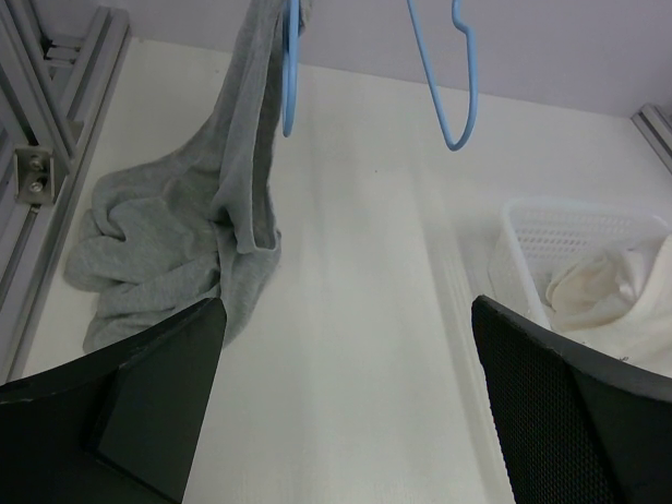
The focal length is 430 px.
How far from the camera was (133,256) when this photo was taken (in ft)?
1.41

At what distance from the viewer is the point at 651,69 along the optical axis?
2.581 ft

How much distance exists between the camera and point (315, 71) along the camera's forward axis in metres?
0.72

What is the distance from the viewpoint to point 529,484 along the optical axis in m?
0.10

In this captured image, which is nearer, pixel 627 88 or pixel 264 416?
pixel 264 416

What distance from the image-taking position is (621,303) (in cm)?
39.9

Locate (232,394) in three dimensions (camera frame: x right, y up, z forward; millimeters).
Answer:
(-99, -137, 409)

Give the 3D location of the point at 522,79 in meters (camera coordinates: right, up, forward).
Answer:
(0.347, 0.322, 0.783)

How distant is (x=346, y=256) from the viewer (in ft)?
1.73

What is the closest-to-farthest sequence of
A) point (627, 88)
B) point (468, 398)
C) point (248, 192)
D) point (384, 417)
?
1. point (248, 192)
2. point (384, 417)
3. point (468, 398)
4. point (627, 88)

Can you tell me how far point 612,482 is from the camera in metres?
0.07

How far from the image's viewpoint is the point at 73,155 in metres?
0.46

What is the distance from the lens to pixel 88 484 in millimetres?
76

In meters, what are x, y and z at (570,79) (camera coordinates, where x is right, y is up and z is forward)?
(0.442, 0.326, 0.790)

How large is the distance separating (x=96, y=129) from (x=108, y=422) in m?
0.55

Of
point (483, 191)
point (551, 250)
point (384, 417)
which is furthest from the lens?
point (483, 191)

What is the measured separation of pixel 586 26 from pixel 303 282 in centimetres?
65.3

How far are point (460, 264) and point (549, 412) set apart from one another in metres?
0.48

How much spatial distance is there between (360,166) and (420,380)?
0.31 metres

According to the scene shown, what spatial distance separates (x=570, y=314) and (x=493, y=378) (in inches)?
16.58

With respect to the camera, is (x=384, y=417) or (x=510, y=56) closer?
(x=384, y=417)

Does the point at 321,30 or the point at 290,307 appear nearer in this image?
the point at 290,307

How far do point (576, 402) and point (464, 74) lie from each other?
792 millimetres
